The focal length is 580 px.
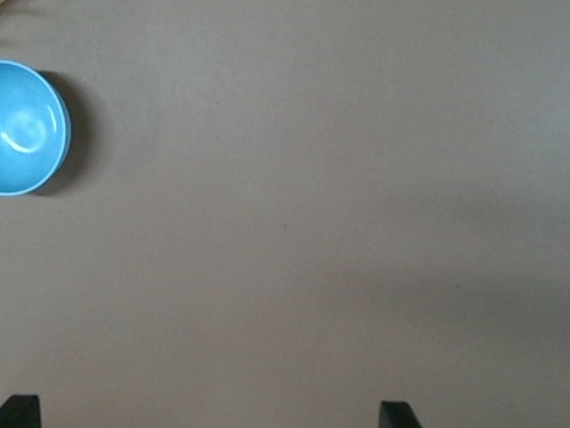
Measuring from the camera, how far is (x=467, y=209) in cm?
59.8

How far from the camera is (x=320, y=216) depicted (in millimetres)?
605

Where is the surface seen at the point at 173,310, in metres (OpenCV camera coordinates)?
(-0.123, 0.106, 0.626)

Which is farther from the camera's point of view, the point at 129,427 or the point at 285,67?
the point at 129,427

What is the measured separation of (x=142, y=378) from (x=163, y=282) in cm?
11.6

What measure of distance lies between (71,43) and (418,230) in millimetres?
412

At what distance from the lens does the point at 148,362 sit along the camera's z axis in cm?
63.6

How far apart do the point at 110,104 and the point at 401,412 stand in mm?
530

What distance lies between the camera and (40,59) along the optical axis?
0.595 metres

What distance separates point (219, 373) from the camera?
2.080 ft

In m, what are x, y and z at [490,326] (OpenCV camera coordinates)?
(0.214, 0.118, 0.613)

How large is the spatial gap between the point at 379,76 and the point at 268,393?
35.9cm

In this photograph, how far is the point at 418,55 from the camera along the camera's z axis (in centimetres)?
57.9

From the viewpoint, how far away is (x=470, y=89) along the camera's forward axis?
0.582 metres

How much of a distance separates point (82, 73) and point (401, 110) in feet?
1.101

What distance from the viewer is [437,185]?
59.6cm

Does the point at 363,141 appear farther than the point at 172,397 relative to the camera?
No

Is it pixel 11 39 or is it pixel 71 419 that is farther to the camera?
pixel 71 419

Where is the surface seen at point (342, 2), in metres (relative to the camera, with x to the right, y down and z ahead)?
(0.057, -0.211, 0.575)

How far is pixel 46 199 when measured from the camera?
24.25 inches
